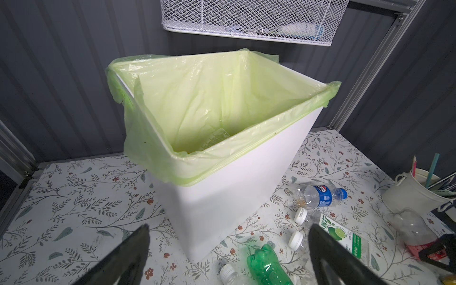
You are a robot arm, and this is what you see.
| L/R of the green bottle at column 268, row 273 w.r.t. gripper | right |
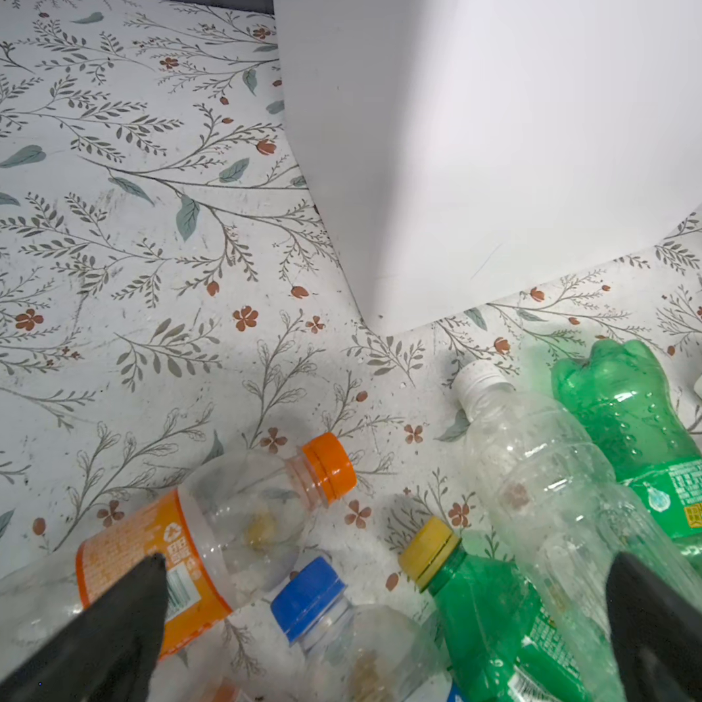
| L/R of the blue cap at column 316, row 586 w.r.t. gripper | left |
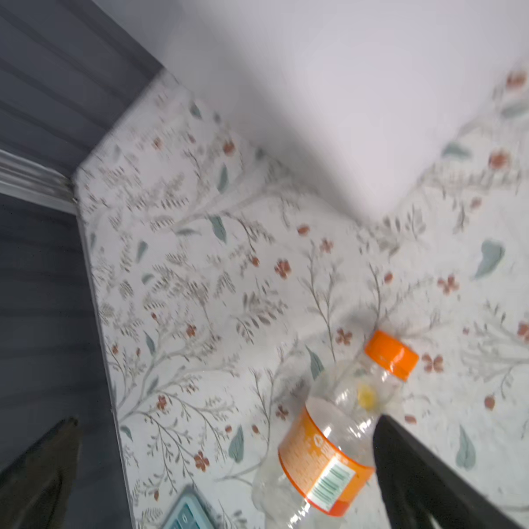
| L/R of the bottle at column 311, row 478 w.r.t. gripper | right |
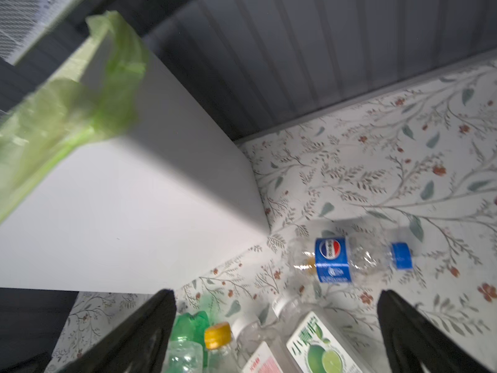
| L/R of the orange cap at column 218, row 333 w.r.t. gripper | left |
